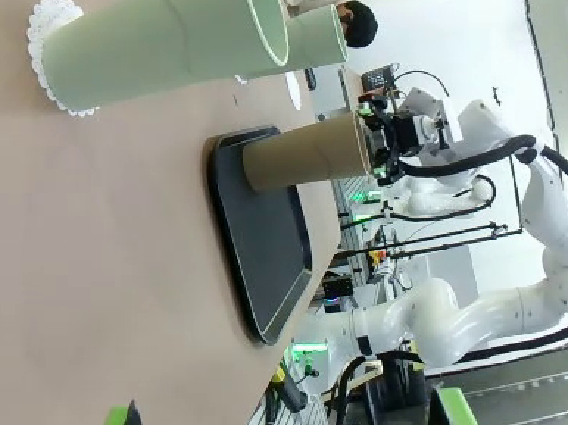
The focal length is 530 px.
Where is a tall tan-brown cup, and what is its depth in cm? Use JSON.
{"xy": [321, 150], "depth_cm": 64.7}
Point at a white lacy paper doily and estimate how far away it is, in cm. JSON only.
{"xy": [53, 11], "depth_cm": 35.0}
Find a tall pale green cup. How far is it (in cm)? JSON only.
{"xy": [318, 40], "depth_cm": 70.2}
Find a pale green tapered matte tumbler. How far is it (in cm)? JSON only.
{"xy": [209, 24], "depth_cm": 28.7}
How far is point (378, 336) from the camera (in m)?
1.14
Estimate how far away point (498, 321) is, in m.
1.06
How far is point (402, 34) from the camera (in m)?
3.35
